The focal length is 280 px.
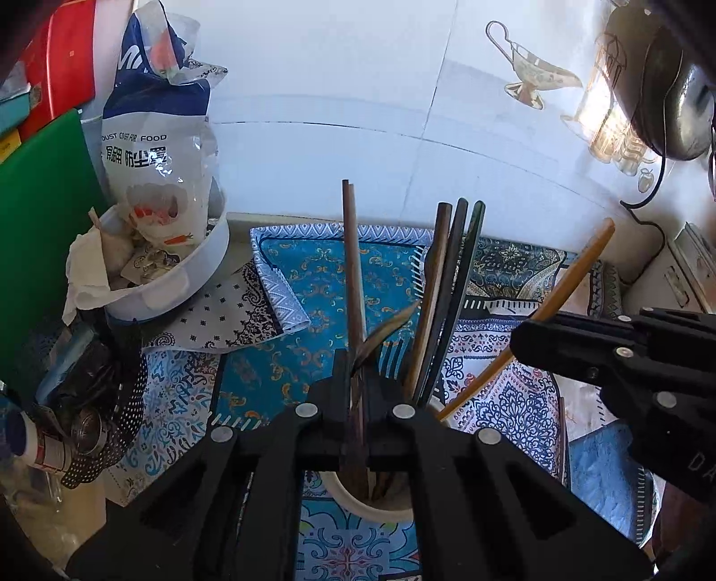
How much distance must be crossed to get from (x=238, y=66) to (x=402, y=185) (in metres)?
0.230

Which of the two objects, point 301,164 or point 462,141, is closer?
point 462,141

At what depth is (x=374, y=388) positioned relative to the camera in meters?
0.091

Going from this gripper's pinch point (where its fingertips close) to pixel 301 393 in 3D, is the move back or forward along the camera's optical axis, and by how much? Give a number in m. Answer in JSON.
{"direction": "forward", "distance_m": 0.116}

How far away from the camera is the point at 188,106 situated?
13.1cm

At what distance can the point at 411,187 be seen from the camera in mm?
305

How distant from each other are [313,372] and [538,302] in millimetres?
341

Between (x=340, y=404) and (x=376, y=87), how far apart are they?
26.8 cm

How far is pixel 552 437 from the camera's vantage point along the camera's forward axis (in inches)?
9.15

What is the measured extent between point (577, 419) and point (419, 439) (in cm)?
35.7

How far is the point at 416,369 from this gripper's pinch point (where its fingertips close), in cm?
4.4

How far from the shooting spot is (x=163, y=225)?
0.188m

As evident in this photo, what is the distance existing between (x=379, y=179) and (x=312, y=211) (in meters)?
0.094

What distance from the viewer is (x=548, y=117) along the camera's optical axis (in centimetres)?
21.0

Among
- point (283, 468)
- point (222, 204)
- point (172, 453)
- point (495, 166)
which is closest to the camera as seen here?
point (283, 468)

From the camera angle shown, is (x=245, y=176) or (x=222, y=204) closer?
(x=222, y=204)

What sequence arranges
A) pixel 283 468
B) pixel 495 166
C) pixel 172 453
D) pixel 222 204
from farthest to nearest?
1. pixel 495 166
2. pixel 222 204
3. pixel 172 453
4. pixel 283 468

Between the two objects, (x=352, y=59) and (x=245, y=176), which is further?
(x=245, y=176)

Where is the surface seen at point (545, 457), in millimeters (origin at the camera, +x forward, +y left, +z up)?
(218, -217, -197)

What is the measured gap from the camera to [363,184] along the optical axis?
0.304 meters

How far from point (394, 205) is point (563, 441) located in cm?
37.1

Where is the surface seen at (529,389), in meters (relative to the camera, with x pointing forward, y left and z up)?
(0.273, -0.208, -0.125)

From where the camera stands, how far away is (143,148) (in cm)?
14.1

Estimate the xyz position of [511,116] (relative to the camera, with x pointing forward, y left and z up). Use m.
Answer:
(0.220, -0.165, 0.185)

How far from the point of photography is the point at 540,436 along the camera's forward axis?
23.5cm

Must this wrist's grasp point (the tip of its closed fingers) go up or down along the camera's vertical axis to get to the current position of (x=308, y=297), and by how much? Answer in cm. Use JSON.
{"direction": "up", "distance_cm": 2.4}

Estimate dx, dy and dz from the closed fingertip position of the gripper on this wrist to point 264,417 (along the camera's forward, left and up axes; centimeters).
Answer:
(9.5, 8.8, -8.6)
